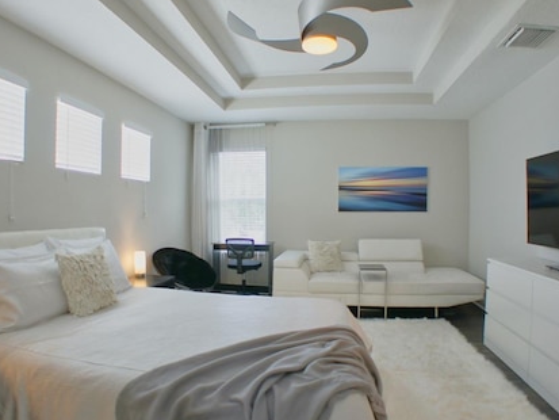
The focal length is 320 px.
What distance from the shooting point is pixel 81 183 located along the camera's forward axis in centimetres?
288

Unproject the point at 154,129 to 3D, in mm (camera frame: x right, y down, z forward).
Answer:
(-1634, -1043, 4136)

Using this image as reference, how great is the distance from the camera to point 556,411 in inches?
81.7

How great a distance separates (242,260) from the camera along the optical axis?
4.60 m

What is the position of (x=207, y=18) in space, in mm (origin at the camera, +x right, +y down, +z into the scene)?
(-619, -1627, 2758)

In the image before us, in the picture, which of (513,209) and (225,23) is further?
(513,209)

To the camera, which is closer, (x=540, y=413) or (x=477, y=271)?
(x=540, y=413)

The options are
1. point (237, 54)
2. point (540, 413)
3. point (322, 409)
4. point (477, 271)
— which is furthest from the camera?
point (477, 271)

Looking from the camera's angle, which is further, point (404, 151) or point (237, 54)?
point (404, 151)

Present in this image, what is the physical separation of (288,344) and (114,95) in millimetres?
3154

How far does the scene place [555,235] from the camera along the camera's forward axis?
8.61 feet

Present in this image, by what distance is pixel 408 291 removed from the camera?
3.87 m

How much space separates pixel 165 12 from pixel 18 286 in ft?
7.18

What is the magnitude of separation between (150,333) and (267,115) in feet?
12.1

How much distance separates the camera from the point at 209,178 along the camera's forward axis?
5129mm

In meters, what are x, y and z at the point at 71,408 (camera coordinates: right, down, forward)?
(-0.89, 0.85, 1.30)

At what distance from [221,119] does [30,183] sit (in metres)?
2.97

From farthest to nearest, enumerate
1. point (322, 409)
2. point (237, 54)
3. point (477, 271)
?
point (477, 271)
point (237, 54)
point (322, 409)

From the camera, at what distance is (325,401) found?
115cm

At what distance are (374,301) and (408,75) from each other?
2724 millimetres

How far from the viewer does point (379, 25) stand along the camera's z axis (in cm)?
294

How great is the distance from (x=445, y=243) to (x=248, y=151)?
10.9 feet

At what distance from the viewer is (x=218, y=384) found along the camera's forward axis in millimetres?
1264
